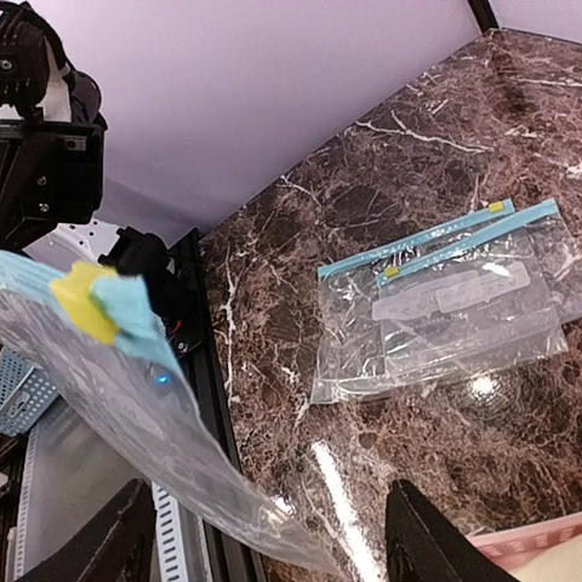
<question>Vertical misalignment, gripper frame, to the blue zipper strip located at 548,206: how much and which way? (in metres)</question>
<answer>0.020 up</answer>
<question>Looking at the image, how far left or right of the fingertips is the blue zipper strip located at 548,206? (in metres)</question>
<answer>0.262 to the right</answer>
